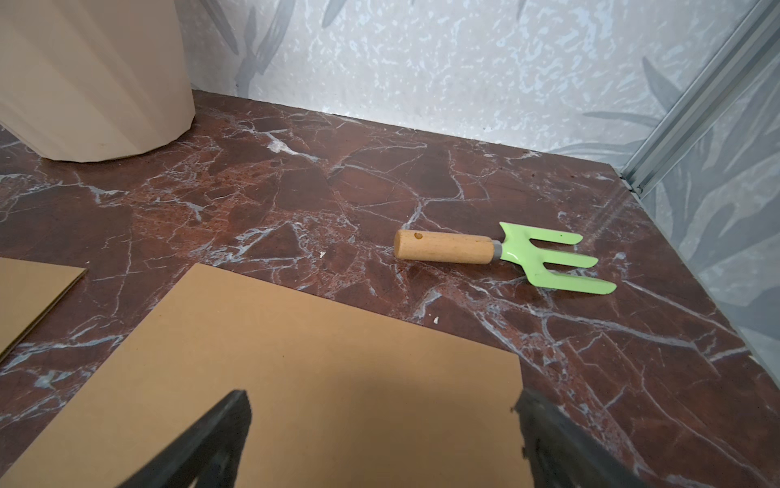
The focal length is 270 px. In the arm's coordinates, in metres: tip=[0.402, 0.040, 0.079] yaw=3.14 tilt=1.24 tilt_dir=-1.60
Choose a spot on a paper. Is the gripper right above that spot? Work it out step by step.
Paper: pixel (383, 400)
Where the gripper would land: (370, 447)
Offset right in the image ~ 0.007 m
Offset up in the image ~ 0.022 m
Image right, in the arm's axes = (cos(yaw), sin(yaw)) = (cos(3.14), sin(3.14)) = (-1.000, 0.002)
Image up, in the arm's axes = (-sin(yaw), cos(yaw)) = (-0.002, -1.000)
Move = offset right * image right + offset up * image up = 0.007 * (-1.000, 0.002) + 0.022 * (-0.002, -1.000) = (-0.007, -0.022) m
Goal = tip + move = (0.402, 0.040) + (-0.007, -0.022) = (0.395, 0.018) m
Distance to move = sqrt((-0.007)**2 + (-0.022)**2) = 0.023 m
Lined up (within 0.02 m)? 0.023 >= 0.02, so no
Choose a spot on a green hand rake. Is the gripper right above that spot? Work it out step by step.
Green hand rake: pixel (418, 245)
Where the gripper would land: (370, 447)
Offset right in the image ~ 0.033 m
Offset up in the image ~ 0.121 m
Image right, in the arm's axes = (cos(yaw), sin(yaw)) = (cos(3.14), sin(3.14)) = (-1.000, 0.002)
Image up, in the arm's axes = (-sin(yaw), cos(yaw)) = (-0.002, -1.000)
Move = offset right * image right + offset up * image up = 0.033 * (-1.000, 0.002) + 0.121 * (-0.002, -1.000) = (-0.033, -0.121) m
Goal = tip + move = (0.402, 0.040) + (-0.033, -0.121) = (0.369, -0.081) m
Distance to move = sqrt((-0.033)**2 + (-0.121)**2) = 0.125 m
Lined up (within 0.02 m)? 0.125 >= 0.02, so no
